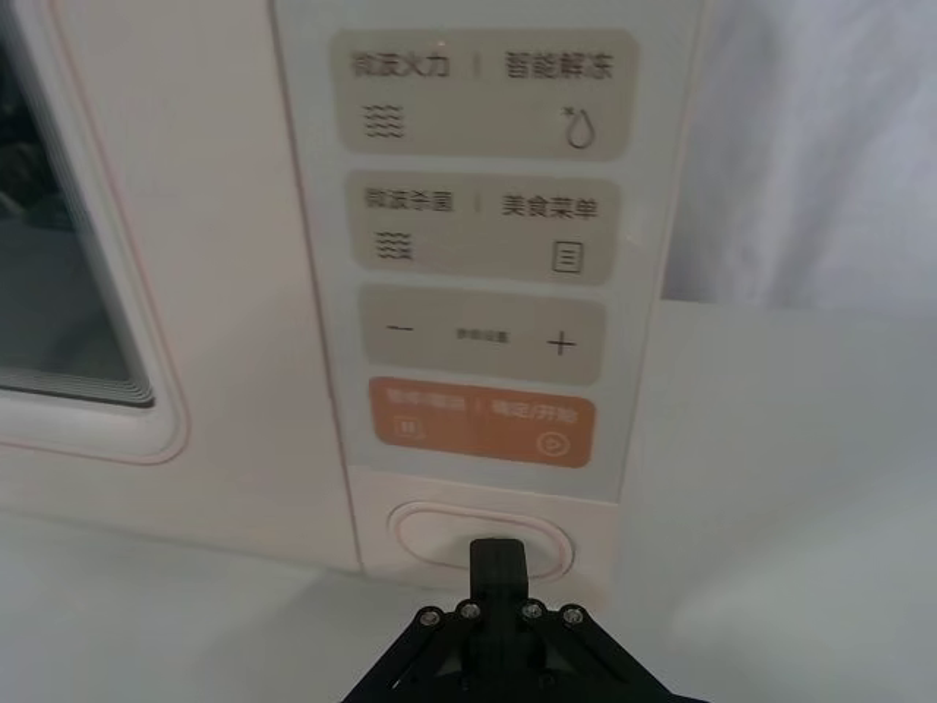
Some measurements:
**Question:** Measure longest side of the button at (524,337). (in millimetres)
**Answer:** around 58 mm

